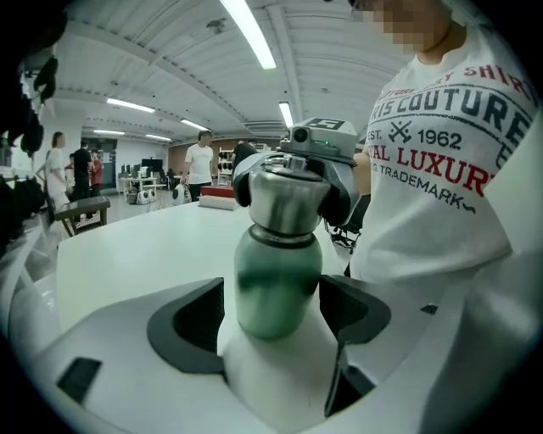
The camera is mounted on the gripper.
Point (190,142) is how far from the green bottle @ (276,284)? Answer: ~642.8 centimetres
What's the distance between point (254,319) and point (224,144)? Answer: ~572.4 centimetres
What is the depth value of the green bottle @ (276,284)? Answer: ~6.5 centimetres
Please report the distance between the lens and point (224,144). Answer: ~458.7 centimetres
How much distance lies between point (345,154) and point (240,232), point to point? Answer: ~29.1 centimetres
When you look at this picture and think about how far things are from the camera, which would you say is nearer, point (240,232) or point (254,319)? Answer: Point (254,319)
